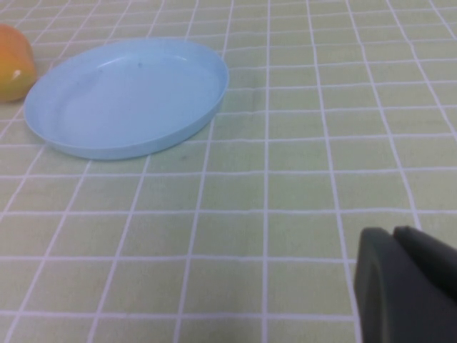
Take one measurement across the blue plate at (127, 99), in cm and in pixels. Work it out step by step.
Physical size ≈ 19.1 cm
Edge pixels: (28, 124), (227, 74)
Apparent size = √((227 - 28)² + (124 - 74)²) = 205 px
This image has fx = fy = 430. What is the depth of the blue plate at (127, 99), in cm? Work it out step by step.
Distance from the camera = focal length × physical size / apparent size = 430 × 19.1 / 205 = 40.1 cm
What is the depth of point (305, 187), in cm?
32.5
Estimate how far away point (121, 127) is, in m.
0.402
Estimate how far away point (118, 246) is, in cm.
29.8
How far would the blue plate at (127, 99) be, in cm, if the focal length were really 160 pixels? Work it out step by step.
Distance from the camera = focal length × physical size / apparent size = 160 × 19.1 / 205 = 14.9 cm
